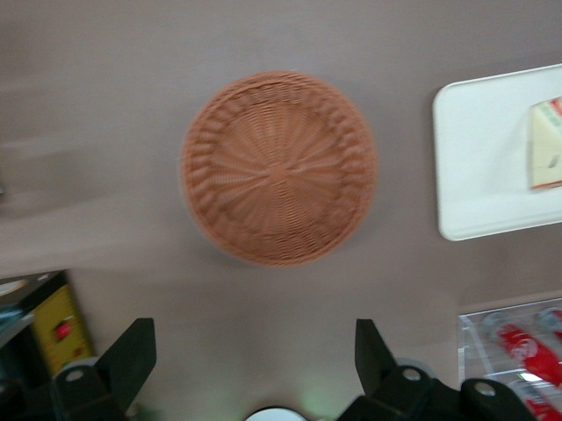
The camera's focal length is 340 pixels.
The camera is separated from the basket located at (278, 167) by 21.6 inches.
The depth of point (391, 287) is 24.7 inches.
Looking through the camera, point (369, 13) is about 20.0 inches away.
